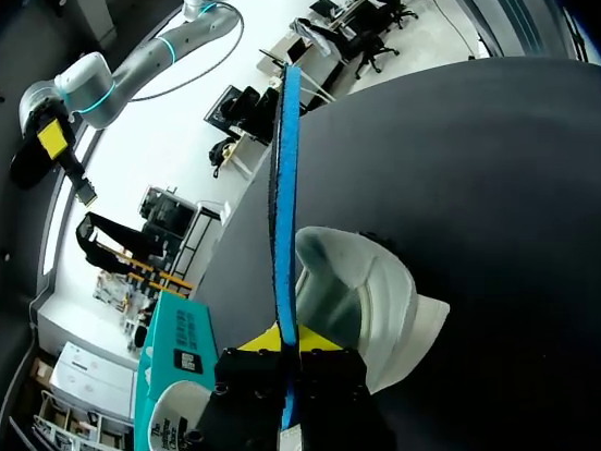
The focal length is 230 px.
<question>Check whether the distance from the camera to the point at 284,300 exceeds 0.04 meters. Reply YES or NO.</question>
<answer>YES</answer>
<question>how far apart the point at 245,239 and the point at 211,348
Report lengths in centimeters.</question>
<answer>27.8 centimeters</answer>
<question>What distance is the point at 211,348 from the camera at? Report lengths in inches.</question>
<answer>16.2 inches</answer>
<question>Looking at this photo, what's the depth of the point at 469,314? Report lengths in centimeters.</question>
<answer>12.6 centimeters</answer>
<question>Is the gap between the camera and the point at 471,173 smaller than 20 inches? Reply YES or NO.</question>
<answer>YES</answer>
